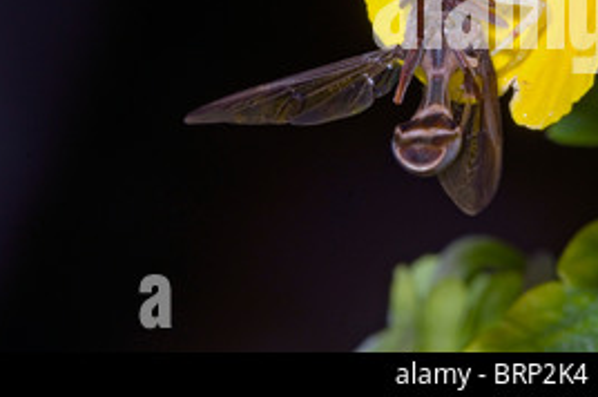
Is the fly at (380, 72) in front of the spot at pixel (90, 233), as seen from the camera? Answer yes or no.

Yes

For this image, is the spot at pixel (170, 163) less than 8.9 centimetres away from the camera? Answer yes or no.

No

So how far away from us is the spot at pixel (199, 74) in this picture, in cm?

13.0 centimetres

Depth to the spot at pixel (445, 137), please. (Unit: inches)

3.3 inches

